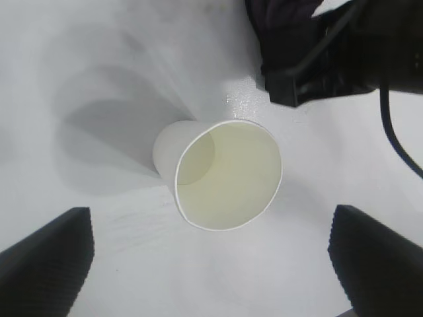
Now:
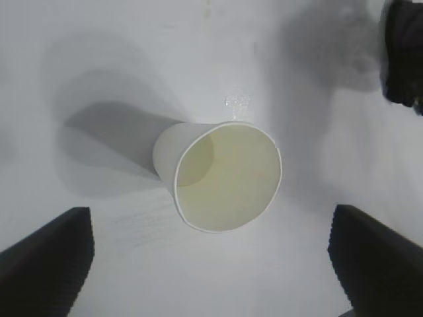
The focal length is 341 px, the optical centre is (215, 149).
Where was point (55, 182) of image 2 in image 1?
[55, 180]
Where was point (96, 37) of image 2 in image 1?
[96, 34]
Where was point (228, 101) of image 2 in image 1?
[229, 99]
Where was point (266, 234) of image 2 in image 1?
[267, 233]
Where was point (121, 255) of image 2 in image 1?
[122, 253]
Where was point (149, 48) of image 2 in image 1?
[149, 45]
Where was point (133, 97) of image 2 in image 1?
[133, 94]
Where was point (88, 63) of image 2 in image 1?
[88, 60]
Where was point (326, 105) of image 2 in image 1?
[328, 104]
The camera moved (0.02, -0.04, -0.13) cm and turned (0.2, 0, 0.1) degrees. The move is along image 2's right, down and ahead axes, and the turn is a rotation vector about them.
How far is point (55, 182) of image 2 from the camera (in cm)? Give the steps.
Match in image 1: (55, 180)
Lens distortion: small
Corrected for the turn = (55, 180) rotated by (-0.2, 0, -0.1) degrees = (55, 181)
Shift in y = 181 − 182 = -1 px, too small to triangulate
Depth ≈ 22.2 cm
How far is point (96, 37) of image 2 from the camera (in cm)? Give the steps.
Match in image 1: (96, 34)
Lens distortion: small
Corrected for the turn = (96, 34) rotated by (-0.2, 0, -0.1) degrees = (96, 36)
Shift in y = 36 − 37 = -1 px, too small to triangulate
Depth ≈ 21.9 cm
